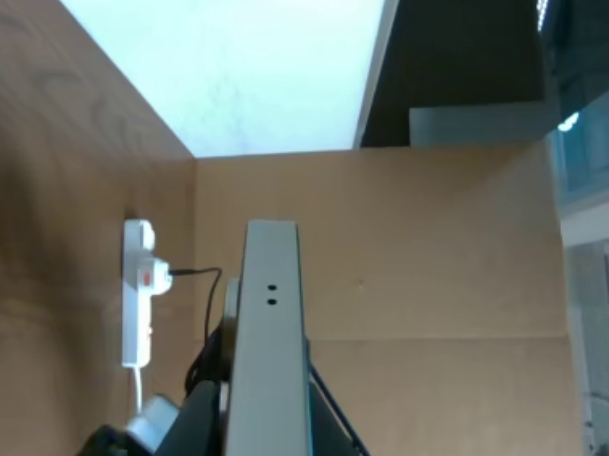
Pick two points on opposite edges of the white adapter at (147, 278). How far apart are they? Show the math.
True size ≈ 20.4 cm
Edges: (147, 221), (147, 363)
Size in the image = 363 − 221 = 142 px
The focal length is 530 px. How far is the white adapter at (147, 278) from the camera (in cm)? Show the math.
Depth = focal length × true size / size in the image = 530 × 20.4 / 142 = 76.1 cm
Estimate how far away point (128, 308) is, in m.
0.73
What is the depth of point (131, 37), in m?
0.66
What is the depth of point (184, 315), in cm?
105.7
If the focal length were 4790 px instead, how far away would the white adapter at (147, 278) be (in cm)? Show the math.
Depth = focal length × true size / size in the image = 4790 × 20.4 / 142 = 688.1 cm
